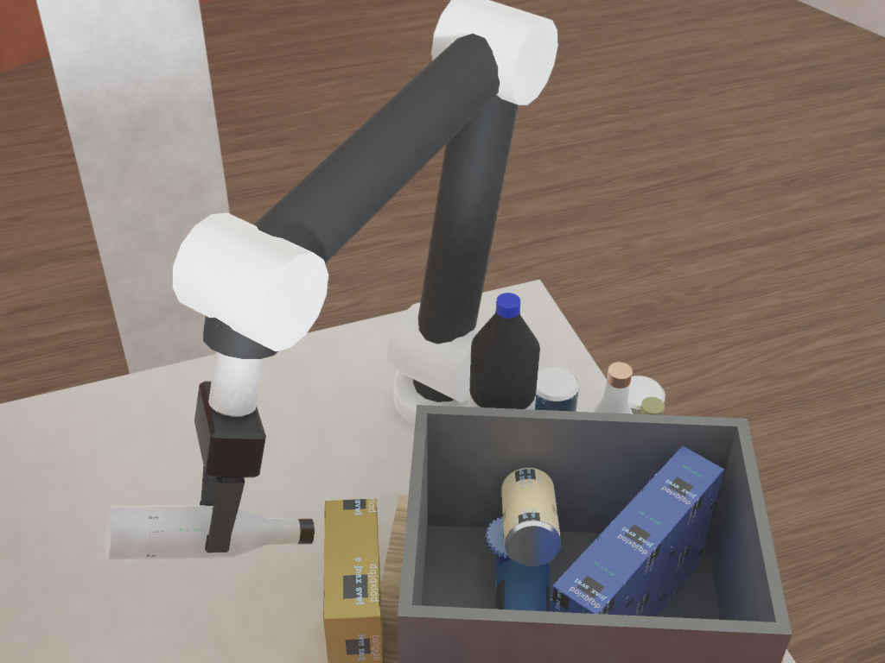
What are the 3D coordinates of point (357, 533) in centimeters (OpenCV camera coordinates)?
(-9.3, 22.3, 123.6)

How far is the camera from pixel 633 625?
1.145 metres

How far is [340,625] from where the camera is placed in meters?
1.165

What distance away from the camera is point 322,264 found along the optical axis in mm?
1158

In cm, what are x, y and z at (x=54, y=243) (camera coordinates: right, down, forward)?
(-101.2, -23.1, 294.0)

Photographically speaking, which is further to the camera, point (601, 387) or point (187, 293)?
point (601, 387)

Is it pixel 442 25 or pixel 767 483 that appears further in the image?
pixel 767 483

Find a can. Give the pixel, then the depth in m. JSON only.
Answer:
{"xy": [530, 517], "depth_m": 1.310}

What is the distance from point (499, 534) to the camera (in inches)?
54.99

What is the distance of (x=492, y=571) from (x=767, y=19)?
3015 millimetres

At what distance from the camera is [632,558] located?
1.235 meters

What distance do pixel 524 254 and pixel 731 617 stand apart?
1.678 m

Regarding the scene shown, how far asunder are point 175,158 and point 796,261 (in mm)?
1606

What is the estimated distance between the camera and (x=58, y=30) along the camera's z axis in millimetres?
1987

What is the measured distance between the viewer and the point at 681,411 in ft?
8.239

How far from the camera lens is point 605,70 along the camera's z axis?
363.4cm

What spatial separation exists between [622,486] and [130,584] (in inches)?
25.25
